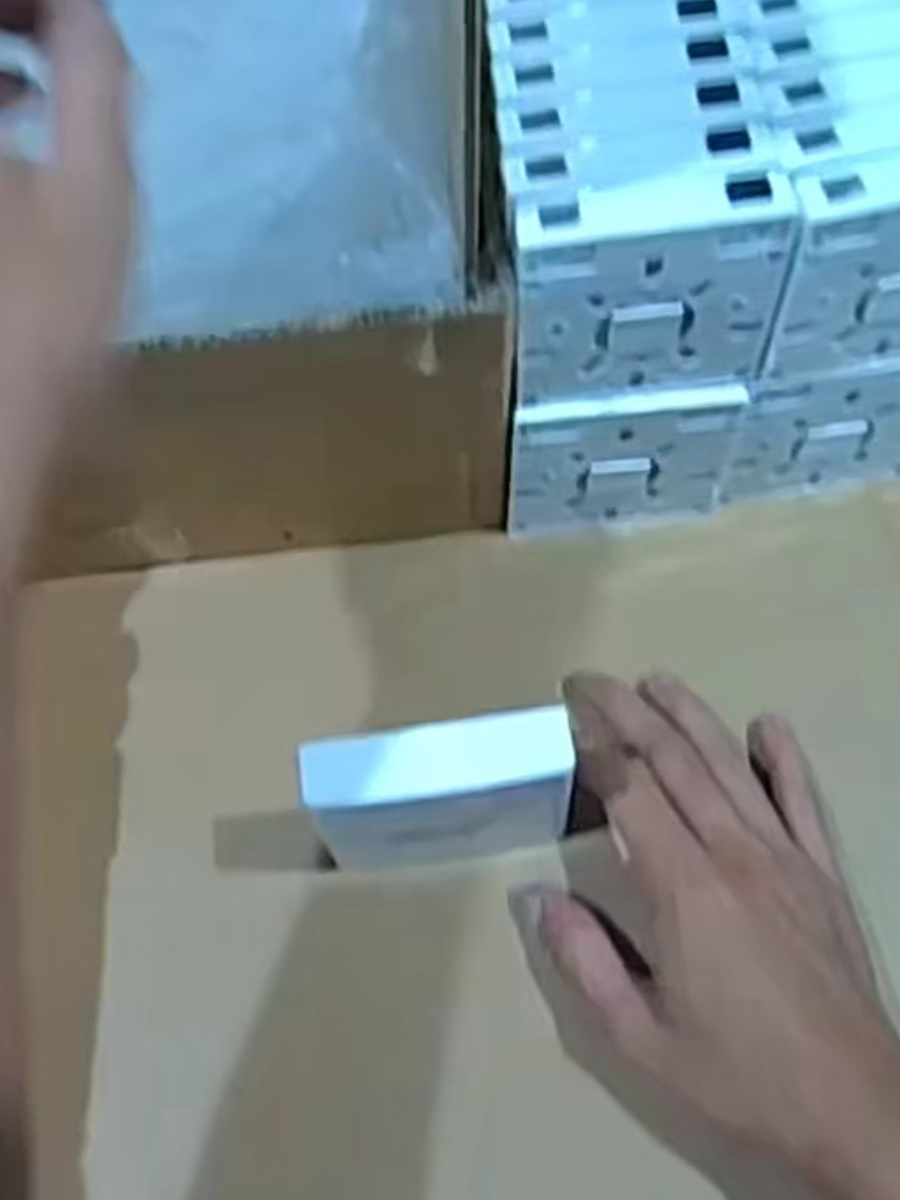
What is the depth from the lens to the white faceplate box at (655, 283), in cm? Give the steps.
Edges: (515, 283), (786, 283)
Real size parallel to the image plane ≈ 9.1 cm
Size in the image = 786 - 515 = 271 px
Focal length ≈ 1190 px
Distance = focal length · real size / size in the image = 1190 · 9.1 / 271 = 40.0 cm
